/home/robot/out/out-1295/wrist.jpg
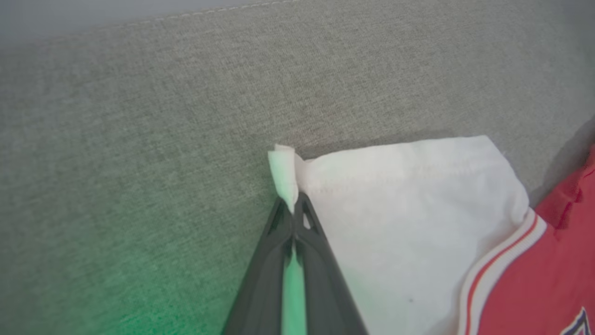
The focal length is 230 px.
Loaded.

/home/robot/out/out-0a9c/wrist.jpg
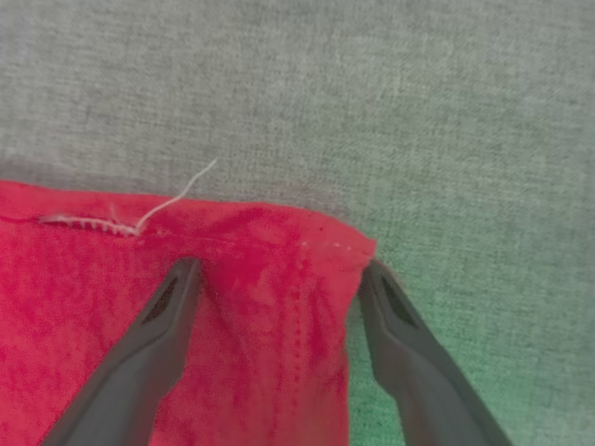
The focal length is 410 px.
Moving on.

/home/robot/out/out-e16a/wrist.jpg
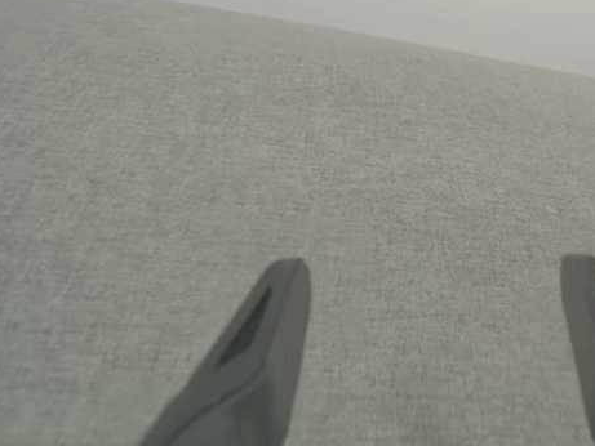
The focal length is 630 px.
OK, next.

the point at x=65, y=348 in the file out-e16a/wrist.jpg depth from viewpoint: 18.0 cm.
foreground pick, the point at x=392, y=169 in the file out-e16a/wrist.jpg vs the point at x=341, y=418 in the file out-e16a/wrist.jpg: The point at x=341, y=418 in the file out-e16a/wrist.jpg.
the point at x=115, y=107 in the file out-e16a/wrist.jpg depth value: 26.9 cm.
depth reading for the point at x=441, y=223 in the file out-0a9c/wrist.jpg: 11.4 cm.
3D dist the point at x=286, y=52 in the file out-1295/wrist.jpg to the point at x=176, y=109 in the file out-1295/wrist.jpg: 5.2 cm.
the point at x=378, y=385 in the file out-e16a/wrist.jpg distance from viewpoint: 17.2 cm.
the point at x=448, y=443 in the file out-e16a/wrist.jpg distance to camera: 15.9 cm.
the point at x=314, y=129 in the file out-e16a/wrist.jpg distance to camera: 26.5 cm.
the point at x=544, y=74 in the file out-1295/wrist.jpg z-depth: 17.6 cm.
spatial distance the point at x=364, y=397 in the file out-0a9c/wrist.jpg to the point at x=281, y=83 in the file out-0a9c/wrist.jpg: 8.8 cm.
